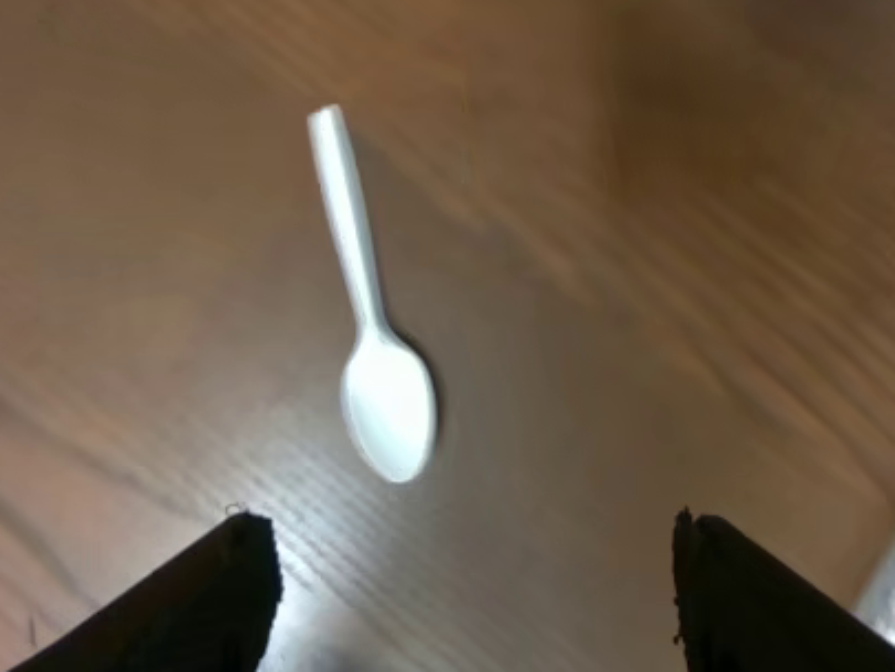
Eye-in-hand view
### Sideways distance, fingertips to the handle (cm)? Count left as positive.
6

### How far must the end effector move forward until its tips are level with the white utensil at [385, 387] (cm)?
20

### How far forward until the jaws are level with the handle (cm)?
24

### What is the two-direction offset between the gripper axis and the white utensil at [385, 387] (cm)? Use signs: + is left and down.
[4, 10]

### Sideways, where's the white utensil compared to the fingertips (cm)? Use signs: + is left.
4

